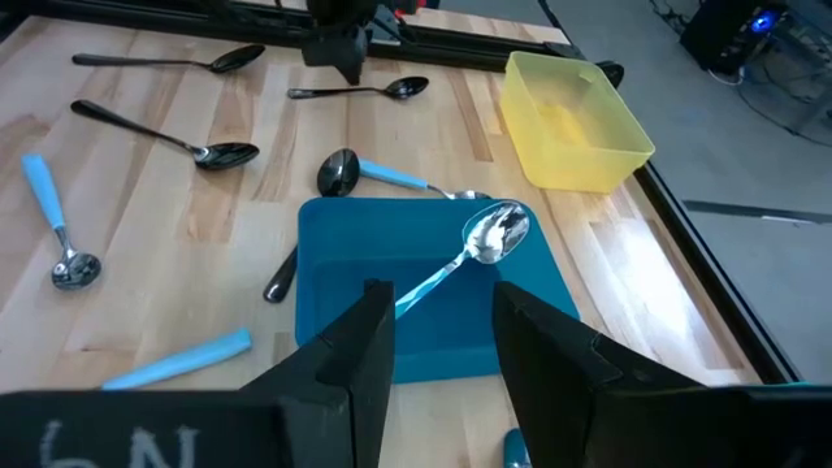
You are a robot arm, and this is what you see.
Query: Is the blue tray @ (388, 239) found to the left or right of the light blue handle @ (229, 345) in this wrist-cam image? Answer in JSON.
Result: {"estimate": "right"}
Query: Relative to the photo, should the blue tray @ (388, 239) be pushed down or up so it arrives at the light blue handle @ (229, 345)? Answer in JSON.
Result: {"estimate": "down"}
